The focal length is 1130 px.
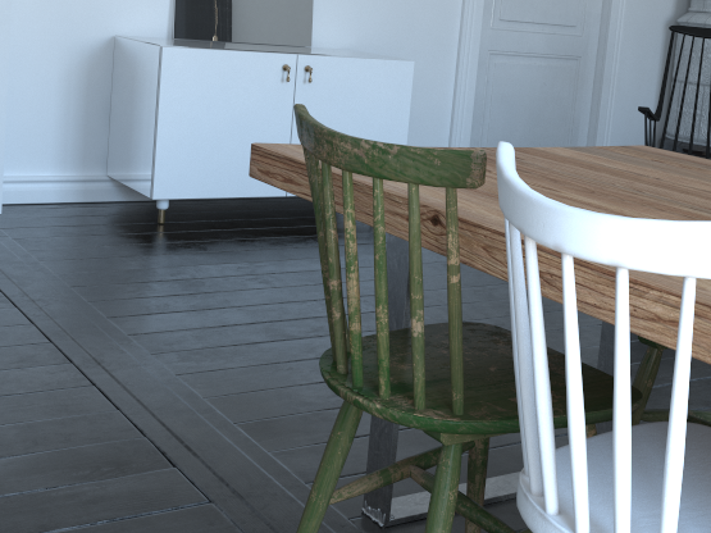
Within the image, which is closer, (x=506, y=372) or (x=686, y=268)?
(x=686, y=268)

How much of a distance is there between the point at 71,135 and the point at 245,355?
213 cm

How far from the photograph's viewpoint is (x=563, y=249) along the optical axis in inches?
44.9

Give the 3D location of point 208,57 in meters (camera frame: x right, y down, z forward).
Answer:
(-0.59, -0.84, 4.52)

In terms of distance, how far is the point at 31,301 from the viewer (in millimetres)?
3483

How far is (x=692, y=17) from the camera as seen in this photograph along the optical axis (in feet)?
20.6

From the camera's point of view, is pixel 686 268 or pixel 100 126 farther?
pixel 100 126

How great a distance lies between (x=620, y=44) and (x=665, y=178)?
4.51 meters

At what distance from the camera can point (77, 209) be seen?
484cm

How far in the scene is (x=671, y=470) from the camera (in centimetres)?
113

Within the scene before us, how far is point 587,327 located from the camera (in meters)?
3.69

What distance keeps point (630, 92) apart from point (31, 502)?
16.7 feet

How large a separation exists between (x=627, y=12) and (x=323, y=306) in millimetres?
3559

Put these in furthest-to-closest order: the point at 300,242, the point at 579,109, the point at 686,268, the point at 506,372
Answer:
the point at 579,109 > the point at 300,242 > the point at 506,372 > the point at 686,268

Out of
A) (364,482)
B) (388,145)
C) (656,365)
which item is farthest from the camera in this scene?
(656,365)

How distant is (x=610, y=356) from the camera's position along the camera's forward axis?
2.51 meters

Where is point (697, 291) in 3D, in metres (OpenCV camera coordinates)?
(0.37, 0.03, 1.22)

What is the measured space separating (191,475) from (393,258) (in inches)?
25.3

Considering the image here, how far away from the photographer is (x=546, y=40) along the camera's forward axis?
619cm

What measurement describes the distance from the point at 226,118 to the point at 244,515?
2.65m

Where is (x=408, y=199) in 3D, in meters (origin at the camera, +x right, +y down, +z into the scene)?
(0.08, -0.10, 1.64)

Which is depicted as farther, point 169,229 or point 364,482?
point 169,229

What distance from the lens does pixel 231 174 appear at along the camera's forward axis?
4711mm
